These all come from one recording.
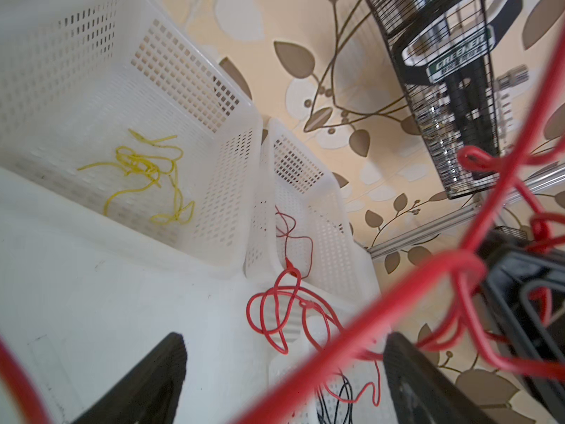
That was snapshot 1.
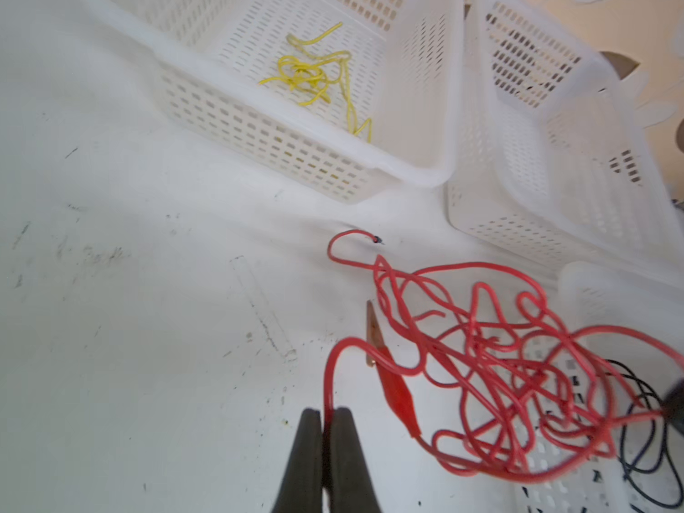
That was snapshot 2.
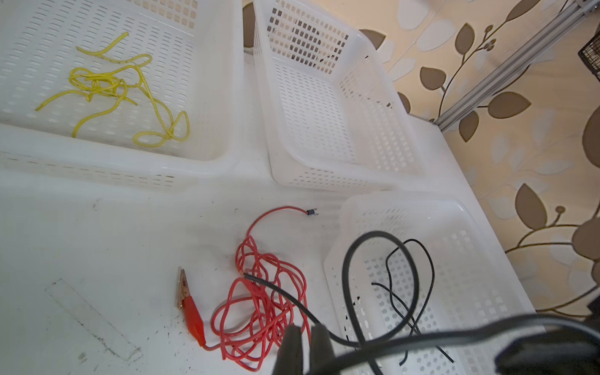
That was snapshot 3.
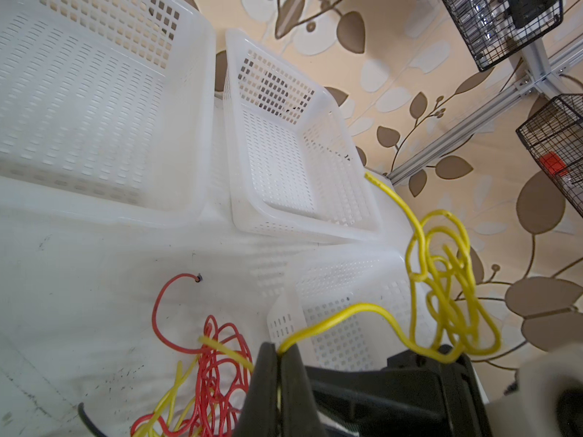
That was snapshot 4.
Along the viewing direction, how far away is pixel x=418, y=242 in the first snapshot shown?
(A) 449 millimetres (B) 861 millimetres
B
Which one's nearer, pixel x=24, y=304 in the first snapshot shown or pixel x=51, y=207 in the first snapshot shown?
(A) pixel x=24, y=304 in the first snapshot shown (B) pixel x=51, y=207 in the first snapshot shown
B
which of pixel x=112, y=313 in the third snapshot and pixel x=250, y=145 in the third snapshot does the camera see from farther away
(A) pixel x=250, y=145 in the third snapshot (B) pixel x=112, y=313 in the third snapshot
A
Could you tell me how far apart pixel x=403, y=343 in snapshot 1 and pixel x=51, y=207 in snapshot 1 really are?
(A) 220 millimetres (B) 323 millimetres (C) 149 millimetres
A
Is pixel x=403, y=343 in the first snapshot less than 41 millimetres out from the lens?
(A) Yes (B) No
B
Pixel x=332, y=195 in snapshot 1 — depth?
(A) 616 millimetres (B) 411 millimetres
A
